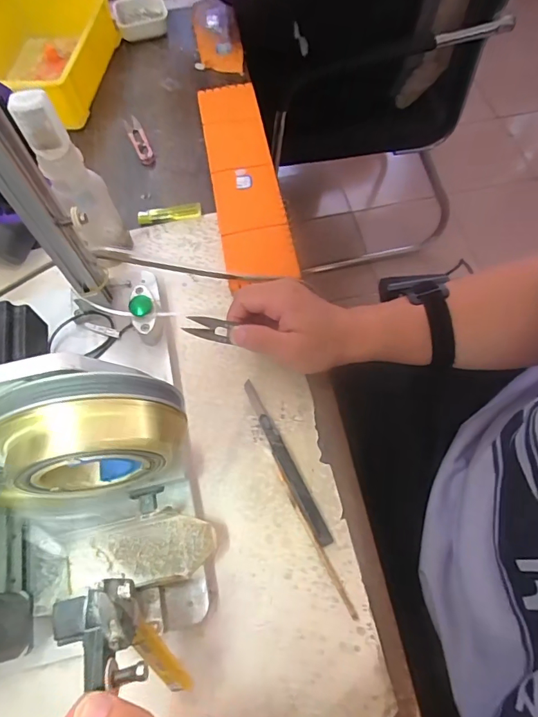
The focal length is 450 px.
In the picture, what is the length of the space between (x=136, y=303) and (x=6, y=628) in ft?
0.923

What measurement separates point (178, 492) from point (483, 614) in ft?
0.913

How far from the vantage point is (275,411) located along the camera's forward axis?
17.82 inches

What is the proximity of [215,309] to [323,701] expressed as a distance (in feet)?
1.196

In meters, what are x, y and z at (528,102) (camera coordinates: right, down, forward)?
(0.844, -0.833, 1.487)

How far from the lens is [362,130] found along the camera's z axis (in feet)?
3.100

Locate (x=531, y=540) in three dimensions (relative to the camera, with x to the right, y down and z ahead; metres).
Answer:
(0.198, 0.137, 0.350)

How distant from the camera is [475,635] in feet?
1.281

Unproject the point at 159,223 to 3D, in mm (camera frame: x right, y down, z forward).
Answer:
(-135, -167, 557)

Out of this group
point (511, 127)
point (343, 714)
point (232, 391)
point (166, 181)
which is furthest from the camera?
point (511, 127)

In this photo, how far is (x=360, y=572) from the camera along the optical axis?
1.269ft

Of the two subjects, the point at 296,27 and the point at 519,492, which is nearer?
the point at 519,492

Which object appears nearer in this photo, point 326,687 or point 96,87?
point 326,687

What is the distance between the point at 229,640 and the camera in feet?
1.207

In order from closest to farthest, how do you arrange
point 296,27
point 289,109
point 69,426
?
point 69,426 < point 296,27 < point 289,109

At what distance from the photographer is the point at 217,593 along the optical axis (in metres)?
0.382

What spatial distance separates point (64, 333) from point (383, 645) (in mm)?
412

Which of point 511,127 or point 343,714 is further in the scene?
point 511,127

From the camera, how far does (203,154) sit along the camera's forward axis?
602mm

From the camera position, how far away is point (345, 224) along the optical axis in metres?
1.360

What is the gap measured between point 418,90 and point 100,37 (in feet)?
2.063

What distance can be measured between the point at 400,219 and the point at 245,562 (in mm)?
1210

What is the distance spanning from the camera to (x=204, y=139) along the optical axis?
1.991 ft
